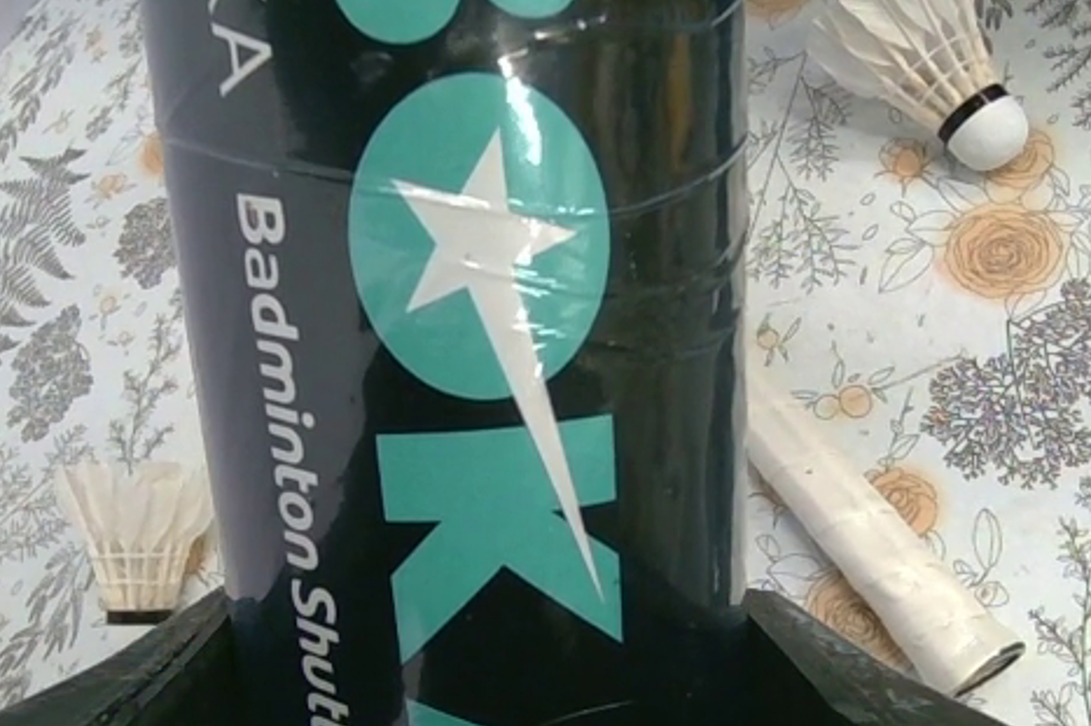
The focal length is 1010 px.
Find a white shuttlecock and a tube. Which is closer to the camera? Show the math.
White shuttlecock: at (900, 43), depth ≈ 36.0 cm
Tube: at (454, 101), depth ≈ 8.6 cm
Depths: 8.6 < 36.0
Closer to the camera: tube
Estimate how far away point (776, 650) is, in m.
0.116
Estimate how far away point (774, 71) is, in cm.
42.4
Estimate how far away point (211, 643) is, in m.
0.114
